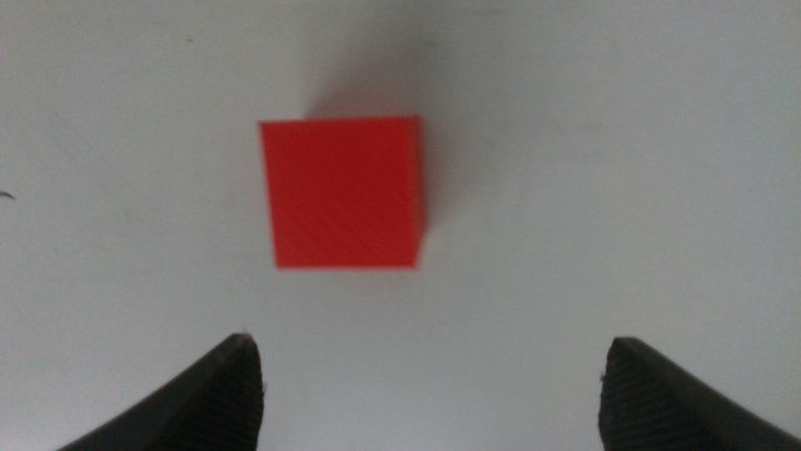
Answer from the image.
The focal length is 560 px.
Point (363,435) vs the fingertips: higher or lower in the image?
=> In the image, point (363,435) appears lower than the fingertips.
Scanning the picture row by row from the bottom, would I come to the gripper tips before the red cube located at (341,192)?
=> Yes.
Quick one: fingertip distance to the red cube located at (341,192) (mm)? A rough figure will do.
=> 77 millimeters, roughly.
